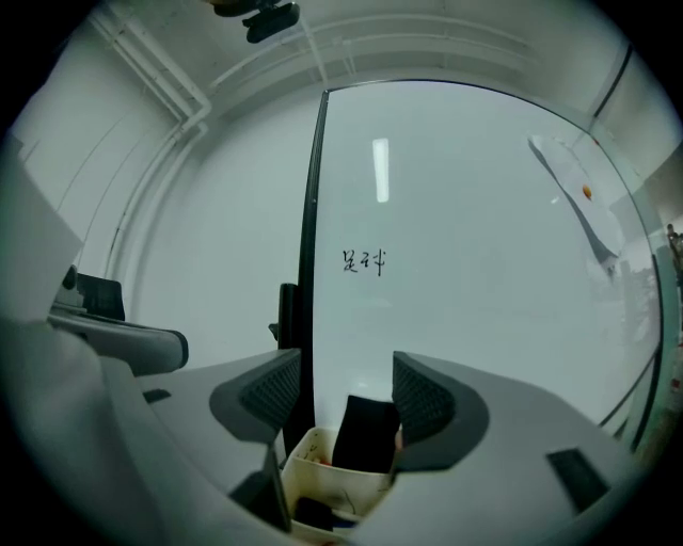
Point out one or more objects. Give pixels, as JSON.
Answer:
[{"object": "black eraser", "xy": [363, 433]}, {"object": "white whiteboard box", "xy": [320, 471]}]

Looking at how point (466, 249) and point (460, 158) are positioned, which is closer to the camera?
point (466, 249)

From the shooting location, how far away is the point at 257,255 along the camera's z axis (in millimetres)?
622

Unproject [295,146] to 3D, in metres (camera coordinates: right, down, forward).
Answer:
(-0.294, -0.740, 0.778)

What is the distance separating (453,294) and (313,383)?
0.177 meters

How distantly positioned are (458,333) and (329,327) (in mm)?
134

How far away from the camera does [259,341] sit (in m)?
0.513

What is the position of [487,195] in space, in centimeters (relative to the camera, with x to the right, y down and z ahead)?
(18.6, -10.2, 15.9)

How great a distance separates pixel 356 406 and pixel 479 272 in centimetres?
19.3

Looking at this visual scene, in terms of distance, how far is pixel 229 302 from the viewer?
23.59 inches

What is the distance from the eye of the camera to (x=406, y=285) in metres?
0.160

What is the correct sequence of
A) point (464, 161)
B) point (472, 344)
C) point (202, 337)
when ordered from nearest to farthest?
1. point (472, 344)
2. point (464, 161)
3. point (202, 337)

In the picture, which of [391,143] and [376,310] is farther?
[391,143]

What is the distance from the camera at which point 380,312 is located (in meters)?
0.160

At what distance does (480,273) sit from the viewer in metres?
0.143

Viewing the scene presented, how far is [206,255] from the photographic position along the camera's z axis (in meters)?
0.725

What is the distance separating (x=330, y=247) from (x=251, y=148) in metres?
1.338

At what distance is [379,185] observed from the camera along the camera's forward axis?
197 mm
